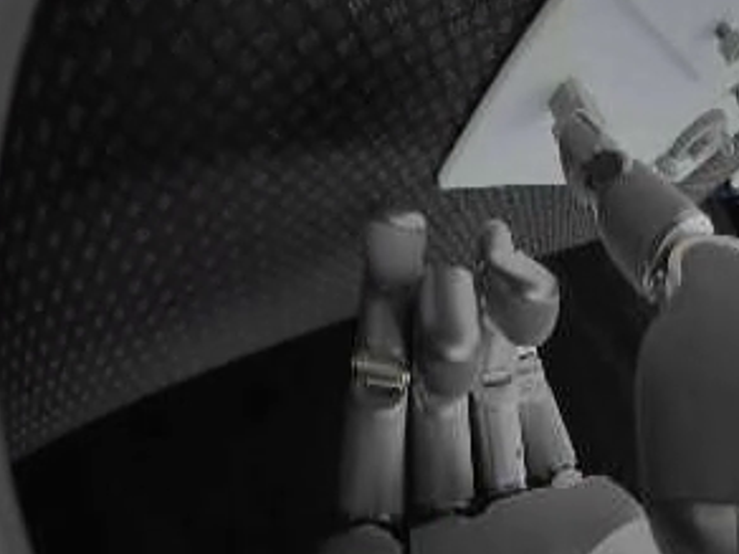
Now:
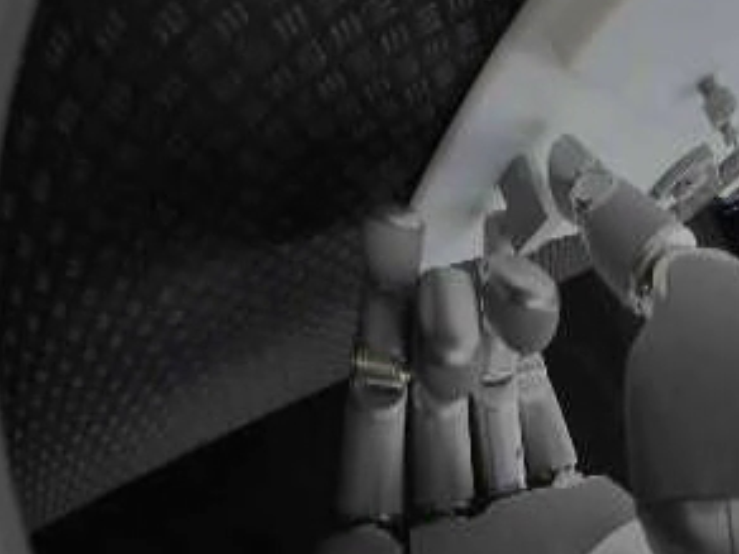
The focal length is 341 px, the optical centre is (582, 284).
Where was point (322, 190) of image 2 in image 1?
[415, 78]
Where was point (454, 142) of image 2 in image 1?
[526, 52]
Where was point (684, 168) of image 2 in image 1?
[701, 127]
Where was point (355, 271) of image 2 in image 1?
[419, 174]
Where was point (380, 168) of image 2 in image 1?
[463, 68]
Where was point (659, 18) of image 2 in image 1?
out of view
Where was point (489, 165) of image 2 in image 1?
[547, 82]
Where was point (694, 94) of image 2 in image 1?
[711, 37]
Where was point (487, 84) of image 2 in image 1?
[558, 5]
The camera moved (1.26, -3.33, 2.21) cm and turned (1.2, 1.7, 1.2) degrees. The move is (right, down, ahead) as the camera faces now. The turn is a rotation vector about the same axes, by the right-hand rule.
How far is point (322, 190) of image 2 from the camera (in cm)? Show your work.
Match in image 1: (415, 78)
Lens distortion: too large to triangulate
Estimated depth: about 8.2 cm
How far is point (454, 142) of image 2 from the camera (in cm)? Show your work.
Match in image 1: (526, 52)
Lens distortion: too large to triangulate
Estimated depth: about 9.6 cm
